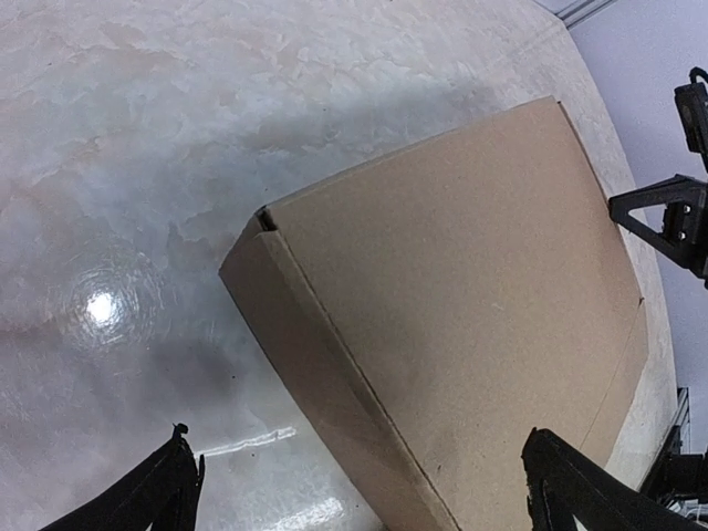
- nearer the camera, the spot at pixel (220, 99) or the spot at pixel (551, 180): The spot at pixel (220, 99).
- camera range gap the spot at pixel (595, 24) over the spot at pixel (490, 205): 37 cm.
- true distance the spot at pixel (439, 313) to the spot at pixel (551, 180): 13 cm.
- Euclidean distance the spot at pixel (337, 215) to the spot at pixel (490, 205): 8 cm.
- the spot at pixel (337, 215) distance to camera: 13 cm.
